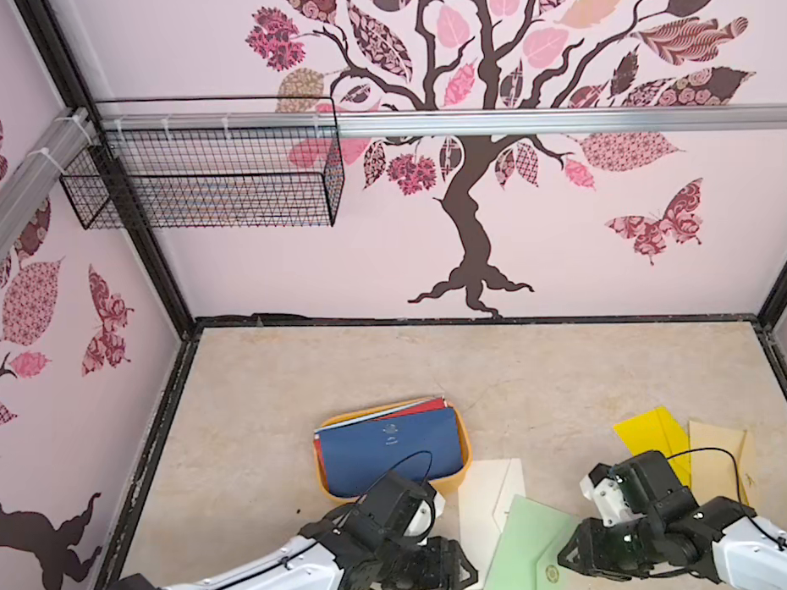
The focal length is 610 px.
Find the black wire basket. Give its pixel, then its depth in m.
(111, 184), 1.000 m
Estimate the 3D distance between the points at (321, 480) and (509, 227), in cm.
56.5
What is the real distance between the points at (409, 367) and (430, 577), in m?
0.502
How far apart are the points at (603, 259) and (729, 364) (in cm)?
31.6
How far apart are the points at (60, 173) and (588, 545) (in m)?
0.846
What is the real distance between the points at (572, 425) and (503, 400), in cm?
13.1
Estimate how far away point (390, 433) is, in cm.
97.4
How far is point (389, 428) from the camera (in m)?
0.975
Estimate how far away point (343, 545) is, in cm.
63.8
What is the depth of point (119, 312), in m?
1.051
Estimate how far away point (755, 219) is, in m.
1.115
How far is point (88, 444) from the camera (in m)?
0.967
